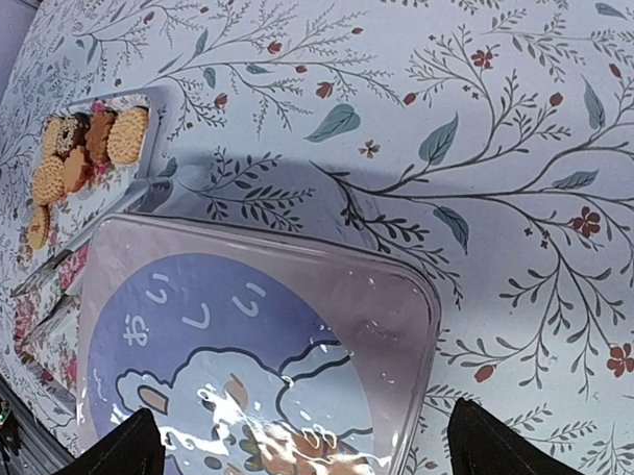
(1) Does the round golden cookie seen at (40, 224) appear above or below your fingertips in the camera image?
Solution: The round golden cookie seen at (40, 224) appears above the fingertips in the camera image.
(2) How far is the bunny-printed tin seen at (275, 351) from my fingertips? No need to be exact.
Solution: approx 5 cm
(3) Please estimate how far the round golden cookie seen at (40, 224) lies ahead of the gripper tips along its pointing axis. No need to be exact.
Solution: 23 cm ahead.
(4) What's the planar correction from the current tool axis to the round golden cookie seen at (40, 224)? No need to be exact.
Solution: You'd move 28 cm left and 2 cm down.
